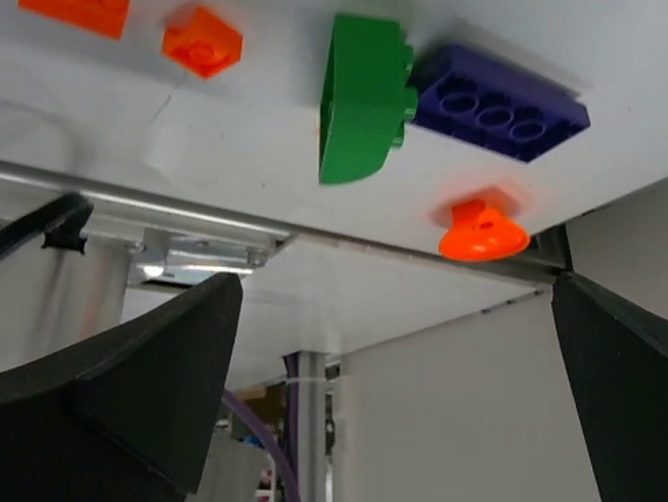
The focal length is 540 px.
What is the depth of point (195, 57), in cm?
15.4
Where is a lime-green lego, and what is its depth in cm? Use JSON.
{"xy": [369, 101], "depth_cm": 14.5}
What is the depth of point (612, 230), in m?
0.364
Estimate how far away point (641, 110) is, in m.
0.207
